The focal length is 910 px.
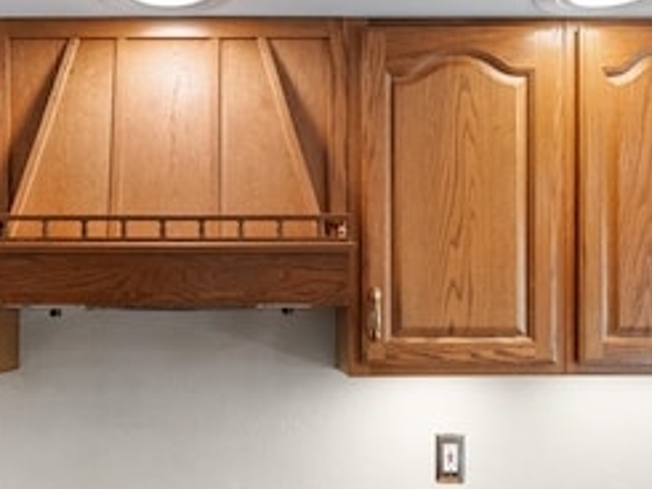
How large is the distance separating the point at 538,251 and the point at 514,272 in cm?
6

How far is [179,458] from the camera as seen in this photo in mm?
2047

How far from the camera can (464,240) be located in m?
1.90

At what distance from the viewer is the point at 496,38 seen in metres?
1.96

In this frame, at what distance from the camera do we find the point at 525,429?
7.13ft

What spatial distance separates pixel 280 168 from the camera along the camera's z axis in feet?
5.89

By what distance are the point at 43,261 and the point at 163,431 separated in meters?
0.60

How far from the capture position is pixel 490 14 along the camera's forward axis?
1.97 metres

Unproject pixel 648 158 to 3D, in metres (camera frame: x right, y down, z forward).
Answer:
(0.62, -0.16, 1.98)

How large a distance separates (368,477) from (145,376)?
22.2 inches

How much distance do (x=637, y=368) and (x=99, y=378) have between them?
3.73 feet

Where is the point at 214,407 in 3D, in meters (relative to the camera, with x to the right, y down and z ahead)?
(-0.26, 0.38, 2.07)

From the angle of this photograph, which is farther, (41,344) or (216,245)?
(41,344)

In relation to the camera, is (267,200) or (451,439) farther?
(451,439)

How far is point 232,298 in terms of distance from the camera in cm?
168

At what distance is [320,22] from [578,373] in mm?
872

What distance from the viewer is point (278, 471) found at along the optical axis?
2.07m

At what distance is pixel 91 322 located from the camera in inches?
80.7

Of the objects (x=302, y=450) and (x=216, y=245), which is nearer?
(x=216, y=245)

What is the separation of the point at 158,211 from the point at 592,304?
881mm

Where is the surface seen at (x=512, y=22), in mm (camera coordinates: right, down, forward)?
(358, -436, 1978)
